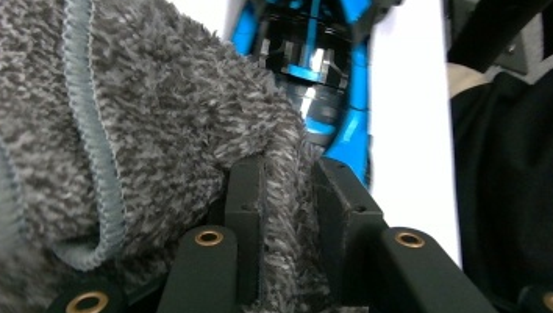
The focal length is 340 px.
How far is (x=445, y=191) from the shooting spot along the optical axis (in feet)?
0.529

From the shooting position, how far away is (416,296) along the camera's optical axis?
5.6 centimetres

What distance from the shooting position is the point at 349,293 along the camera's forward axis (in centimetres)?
7.9

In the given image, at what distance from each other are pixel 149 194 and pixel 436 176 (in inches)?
5.13

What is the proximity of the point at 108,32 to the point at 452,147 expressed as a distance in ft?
0.917

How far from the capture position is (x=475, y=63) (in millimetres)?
484

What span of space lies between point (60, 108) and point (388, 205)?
12.9 cm

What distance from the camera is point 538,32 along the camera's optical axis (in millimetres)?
1322

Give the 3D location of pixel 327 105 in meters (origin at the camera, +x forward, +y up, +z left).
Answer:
(0.151, 0.022, -0.022)

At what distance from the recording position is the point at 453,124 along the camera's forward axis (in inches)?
12.22

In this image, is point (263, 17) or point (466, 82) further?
point (466, 82)

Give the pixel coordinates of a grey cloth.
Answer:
[161,130]

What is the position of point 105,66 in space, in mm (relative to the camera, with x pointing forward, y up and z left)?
(88, 24, 46)

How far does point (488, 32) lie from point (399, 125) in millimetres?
369

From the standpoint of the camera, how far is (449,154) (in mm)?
172

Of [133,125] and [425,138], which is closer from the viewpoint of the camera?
[133,125]

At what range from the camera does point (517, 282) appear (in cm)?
21.2
